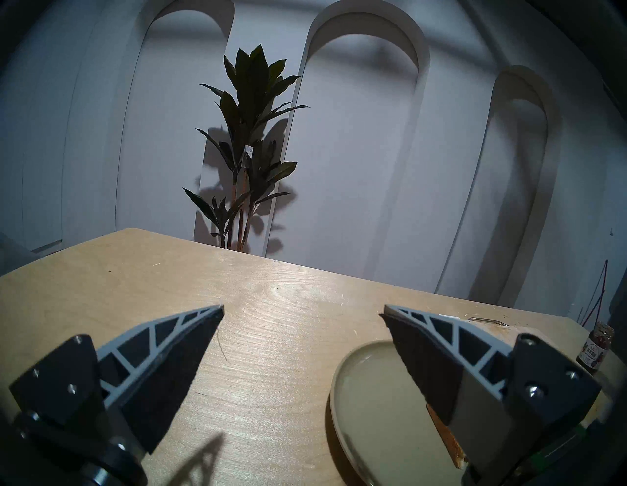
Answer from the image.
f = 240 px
sensor-to-surface at (250,141) distance: 1.45 m
sensor-to-surface at (504,149) distance: 1.64 m
sensor-to-surface at (469,132) distance: 1.44 m
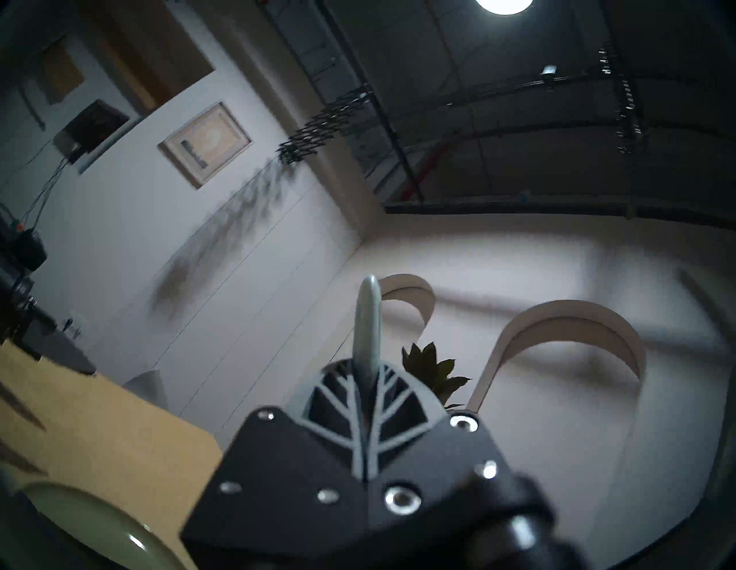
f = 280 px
sensor-to-surface at (204,454) distance: 0.56 m
sensor-to-surface at (147,331) distance: 1.79 m
sensor-to-surface at (559,173) distance: 3.08 m
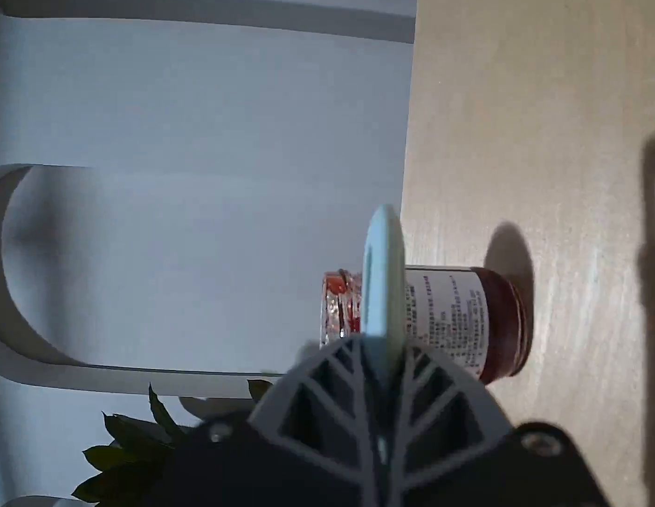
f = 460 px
sensor-to-handle near (382,279) distance: 0.11 m
sensor-to-surface at (353,212) distance: 1.76 m
sensor-to-surface at (286,255) distance: 1.79 m
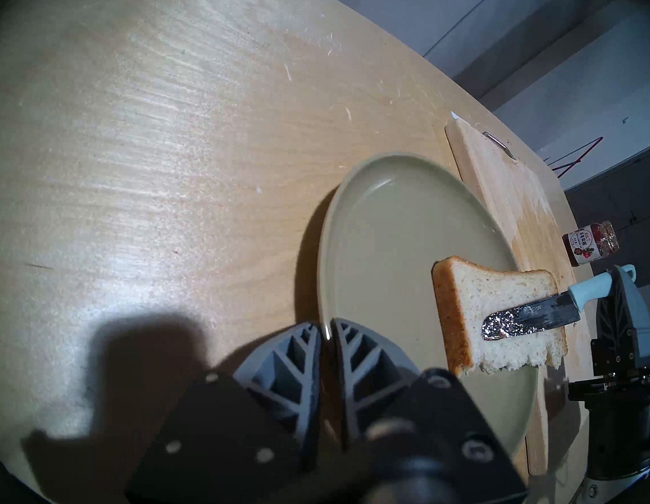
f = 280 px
sensor-to-plate near (387,261) distance: 0.16 m
sensor-to-knife near (545,314) distance: 0.17 m
sensor-to-bread near (499,291) distance: 0.18 m
